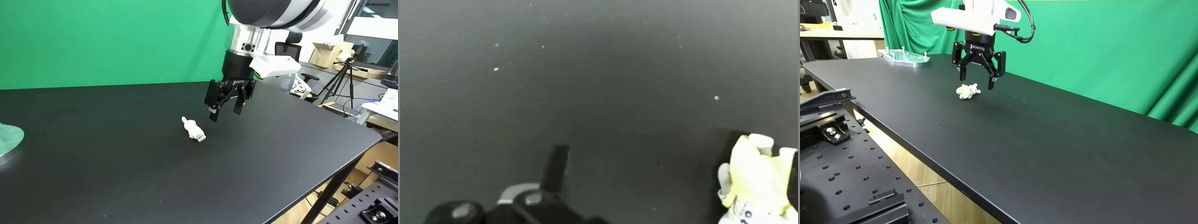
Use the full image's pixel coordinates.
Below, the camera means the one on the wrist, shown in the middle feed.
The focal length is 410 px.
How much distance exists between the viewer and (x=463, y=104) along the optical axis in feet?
0.75

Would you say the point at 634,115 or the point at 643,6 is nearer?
the point at 643,6

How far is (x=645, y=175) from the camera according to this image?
24.3cm

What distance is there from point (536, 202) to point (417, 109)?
147 mm

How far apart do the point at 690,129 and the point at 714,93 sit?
25 millimetres

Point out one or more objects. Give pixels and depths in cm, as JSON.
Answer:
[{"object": "bunny toy", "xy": [755, 178], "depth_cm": 21.0}]

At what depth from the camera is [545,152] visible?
239 millimetres

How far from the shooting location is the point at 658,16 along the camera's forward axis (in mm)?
211

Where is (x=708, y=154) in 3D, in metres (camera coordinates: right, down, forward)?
(0.064, 0.025, 0.238)

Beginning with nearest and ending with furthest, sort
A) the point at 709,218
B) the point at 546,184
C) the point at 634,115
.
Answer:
the point at 546,184
the point at 634,115
the point at 709,218

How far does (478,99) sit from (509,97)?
1.7cm

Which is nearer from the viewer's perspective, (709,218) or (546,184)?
(546,184)

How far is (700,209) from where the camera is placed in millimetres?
251

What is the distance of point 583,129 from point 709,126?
72 millimetres

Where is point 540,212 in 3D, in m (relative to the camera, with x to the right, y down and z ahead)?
(-0.016, 0.027, 0.109)

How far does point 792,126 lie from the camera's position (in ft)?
0.76

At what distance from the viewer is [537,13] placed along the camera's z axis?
211 millimetres

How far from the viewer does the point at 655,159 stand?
0.786 feet
